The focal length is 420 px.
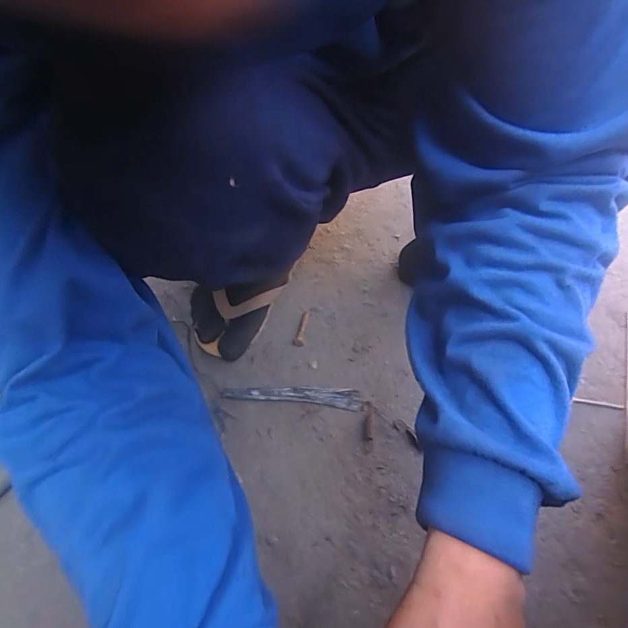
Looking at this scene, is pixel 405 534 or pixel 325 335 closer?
pixel 405 534

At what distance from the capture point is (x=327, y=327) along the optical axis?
0.546m

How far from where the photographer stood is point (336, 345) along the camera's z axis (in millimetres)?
530

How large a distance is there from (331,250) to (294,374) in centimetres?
22.2

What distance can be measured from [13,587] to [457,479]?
0.382 metres

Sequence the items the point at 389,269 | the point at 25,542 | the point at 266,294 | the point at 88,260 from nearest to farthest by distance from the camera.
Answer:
1. the point at 88,260
2. the point at 25,542
3. the point at 266,294
4. the point at 389,269

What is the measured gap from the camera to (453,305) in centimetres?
24.0

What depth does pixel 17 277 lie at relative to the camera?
0.627 ft

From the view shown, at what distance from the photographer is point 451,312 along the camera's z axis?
0.790 feet

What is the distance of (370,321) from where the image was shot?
559 millimetres

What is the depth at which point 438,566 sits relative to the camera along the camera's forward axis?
17.7 cm

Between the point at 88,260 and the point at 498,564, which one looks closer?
the point at 498,564

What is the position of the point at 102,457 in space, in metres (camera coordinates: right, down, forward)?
(-0.103, 0.070, 0.203)

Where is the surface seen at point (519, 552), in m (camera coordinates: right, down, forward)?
(0.086, 0.100, 0.174)

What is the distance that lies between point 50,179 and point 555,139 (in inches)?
9.14

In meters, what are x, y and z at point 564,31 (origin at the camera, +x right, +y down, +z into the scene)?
(0.104, -0.117, 0.173)

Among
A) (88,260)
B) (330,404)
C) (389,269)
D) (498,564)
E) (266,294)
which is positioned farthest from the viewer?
(389,269)

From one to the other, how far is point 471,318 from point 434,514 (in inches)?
4.01

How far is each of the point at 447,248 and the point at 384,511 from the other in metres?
0.286

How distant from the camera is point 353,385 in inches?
19.55

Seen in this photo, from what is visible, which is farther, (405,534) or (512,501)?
(405,534)

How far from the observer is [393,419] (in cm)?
47.2

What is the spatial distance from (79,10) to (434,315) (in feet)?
0.777
